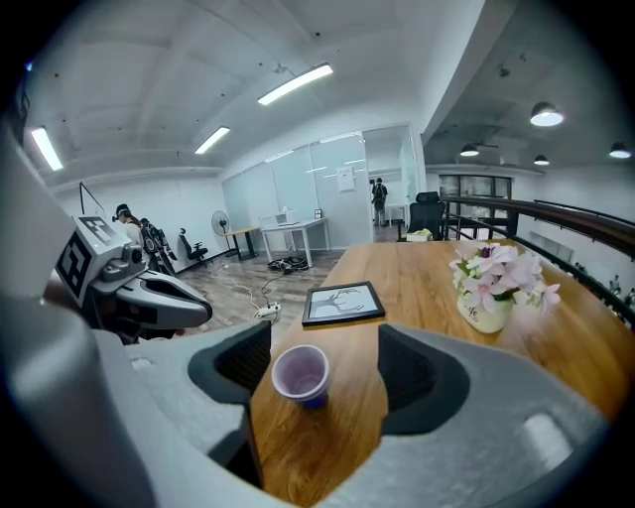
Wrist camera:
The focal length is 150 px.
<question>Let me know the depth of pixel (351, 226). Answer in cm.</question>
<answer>Maybe 313.1 centimetres.</answer>
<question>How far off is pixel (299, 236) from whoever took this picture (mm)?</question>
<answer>It's roughly 3640 millimetres from the lens.</answer>
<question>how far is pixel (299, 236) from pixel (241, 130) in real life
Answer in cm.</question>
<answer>Estimated: 317.7 centimetres.</answer>
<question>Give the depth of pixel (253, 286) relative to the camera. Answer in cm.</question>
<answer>Estimated at 225.8 centimetres.</answer>
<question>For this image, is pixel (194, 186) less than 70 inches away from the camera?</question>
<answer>no</answer>
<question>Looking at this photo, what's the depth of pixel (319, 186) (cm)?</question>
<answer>About 310.1 centimetres.</answer>
